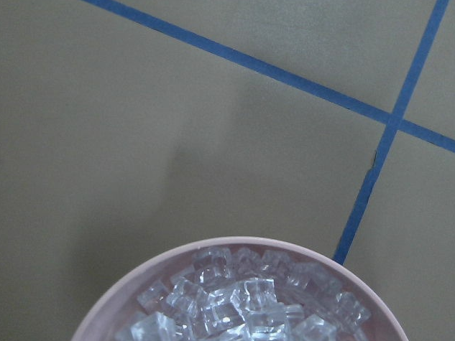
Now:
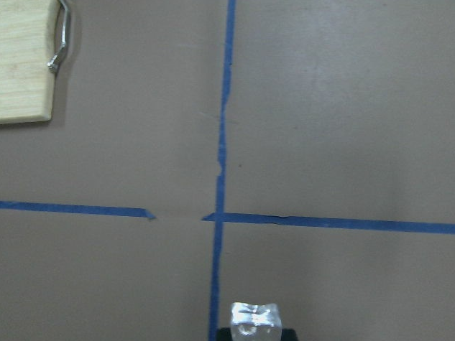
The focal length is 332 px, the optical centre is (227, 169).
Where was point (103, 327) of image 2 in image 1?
out of view
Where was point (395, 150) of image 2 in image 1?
out of view
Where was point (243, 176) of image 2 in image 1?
out of view
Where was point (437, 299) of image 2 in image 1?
[149, 106]
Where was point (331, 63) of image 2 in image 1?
out of view
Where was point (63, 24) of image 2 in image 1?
out of view
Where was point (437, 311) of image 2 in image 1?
[143, 118]
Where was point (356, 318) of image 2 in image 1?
[55, 100]
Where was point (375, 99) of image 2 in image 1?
out of view
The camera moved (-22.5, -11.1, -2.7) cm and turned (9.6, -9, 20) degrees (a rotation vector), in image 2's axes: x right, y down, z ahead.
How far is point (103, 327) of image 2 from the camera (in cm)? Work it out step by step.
In image 1: out of view, so can't triangulate
Estimated depth ≈ 36.6 cm
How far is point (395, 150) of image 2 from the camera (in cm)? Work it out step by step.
In image 1: out of view, so can't triangulate
Estimated depth ≈ 34.1 cm
